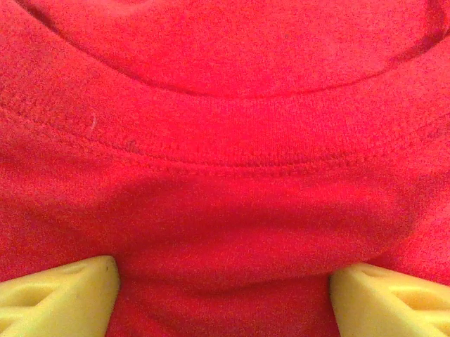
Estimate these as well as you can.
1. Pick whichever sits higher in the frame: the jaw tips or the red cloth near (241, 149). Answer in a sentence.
The red cloth near (241, 149) is higher in the frame.
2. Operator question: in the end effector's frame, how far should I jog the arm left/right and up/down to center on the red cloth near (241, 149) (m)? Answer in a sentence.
It's 0.005 meters to the right and 0.042 meters up.
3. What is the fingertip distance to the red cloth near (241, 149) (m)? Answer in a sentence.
I estimate 0.043 meters.
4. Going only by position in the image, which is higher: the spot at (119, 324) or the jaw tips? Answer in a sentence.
The jaw tips are higher in the image.
